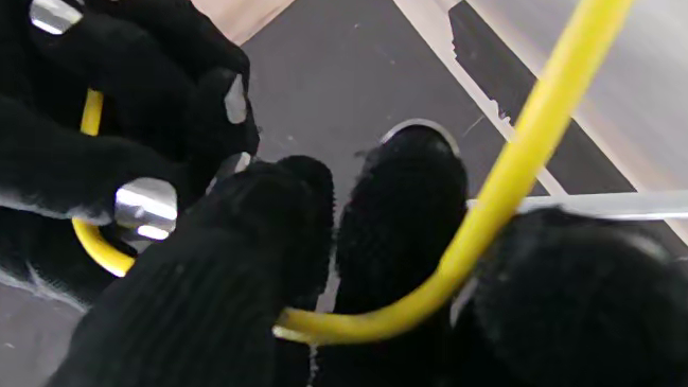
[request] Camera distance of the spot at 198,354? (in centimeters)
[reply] 6.8 centimeters
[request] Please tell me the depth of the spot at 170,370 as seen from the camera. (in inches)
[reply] 2.6 inches
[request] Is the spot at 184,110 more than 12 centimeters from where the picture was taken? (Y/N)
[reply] Y
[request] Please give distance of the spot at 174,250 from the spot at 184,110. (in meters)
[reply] 0.106 meters
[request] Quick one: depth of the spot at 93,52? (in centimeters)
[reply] 16.6 centimeters
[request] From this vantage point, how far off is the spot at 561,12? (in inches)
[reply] 16.6 inches
